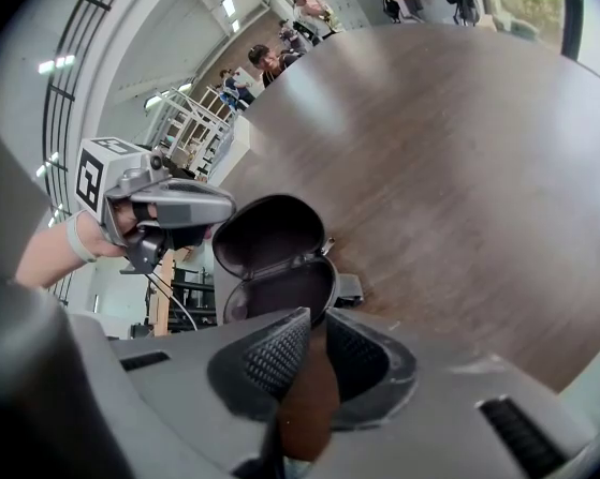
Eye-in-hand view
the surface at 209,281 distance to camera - 219.9 cm
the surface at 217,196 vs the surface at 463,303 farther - the surface at 217,196
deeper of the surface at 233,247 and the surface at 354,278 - the surface at 233,247
